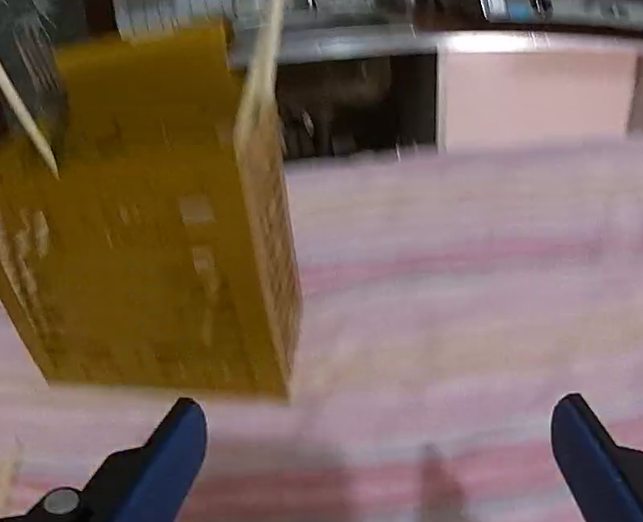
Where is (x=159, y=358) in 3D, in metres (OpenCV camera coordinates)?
(-0.080, 0.048, 0.234)

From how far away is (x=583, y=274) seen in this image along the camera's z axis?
28.3 centimetres

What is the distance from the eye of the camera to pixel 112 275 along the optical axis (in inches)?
8.13

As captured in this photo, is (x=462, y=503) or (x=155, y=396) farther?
(x=155, y=396)

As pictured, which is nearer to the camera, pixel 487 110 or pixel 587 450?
pixel 587 450

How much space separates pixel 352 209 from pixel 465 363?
160 millimetres

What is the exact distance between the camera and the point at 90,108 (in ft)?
0.791

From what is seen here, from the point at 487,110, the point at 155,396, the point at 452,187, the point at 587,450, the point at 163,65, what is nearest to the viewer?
the point at 587,450

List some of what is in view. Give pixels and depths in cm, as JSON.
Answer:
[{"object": "holder", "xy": [139, 233], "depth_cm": 19.3}, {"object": "chopsticks", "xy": [1, 483], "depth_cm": 20.5}, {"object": "cloth", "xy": [617, 297], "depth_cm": 26.4}]

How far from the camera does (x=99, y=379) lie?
0.822 ft

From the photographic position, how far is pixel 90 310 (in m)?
0.221

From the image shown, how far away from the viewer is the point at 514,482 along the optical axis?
0.612ft

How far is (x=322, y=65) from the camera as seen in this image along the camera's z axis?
0.982 m

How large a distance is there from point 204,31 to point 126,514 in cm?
21.6

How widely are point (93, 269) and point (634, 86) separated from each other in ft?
4.271

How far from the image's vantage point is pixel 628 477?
7.2 cm

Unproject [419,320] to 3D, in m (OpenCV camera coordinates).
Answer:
(0.054, 0.033, 0.272)

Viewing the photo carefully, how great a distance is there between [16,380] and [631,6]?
1.336 meters
